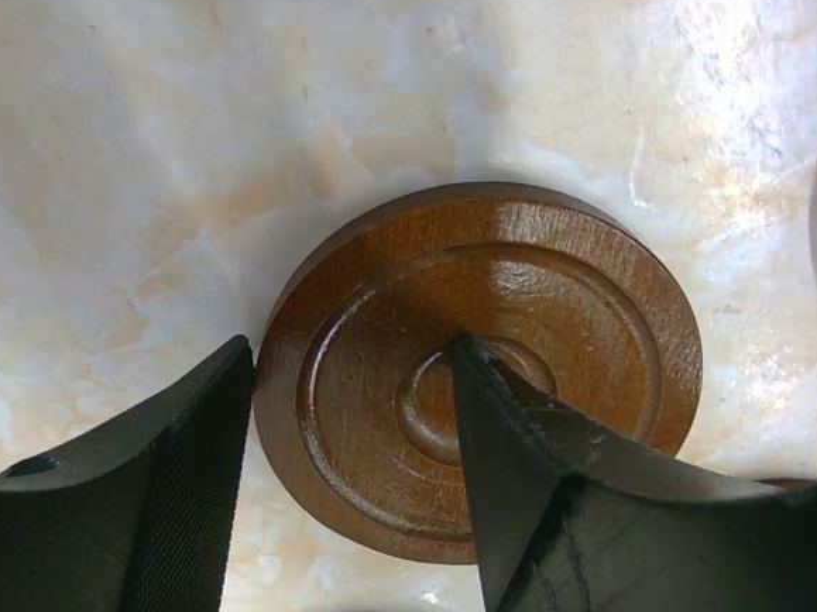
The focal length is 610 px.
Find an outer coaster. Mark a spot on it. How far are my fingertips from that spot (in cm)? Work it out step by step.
Where the fingertips would meet: at (351, 352), depth: about 14.9 cm
Outer coaster: at (497, 262), depth: about 13.4 cm
Ahead = object depth - fingertip depth = 13.4 - 14.9 = -1.5 cm
Right of the fingertips: about 3.2 cm
Down from the fingertips: about -2.2 cm
Straight-line distance = sqrt(ahead^2 + right^2 + down^2) = sqrt((-1.5)^2 + 3.2^2 + (-2.2)^2) = 4.2 cm
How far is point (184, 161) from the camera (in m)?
0.14
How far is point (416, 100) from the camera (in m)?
0.13
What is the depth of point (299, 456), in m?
0.16
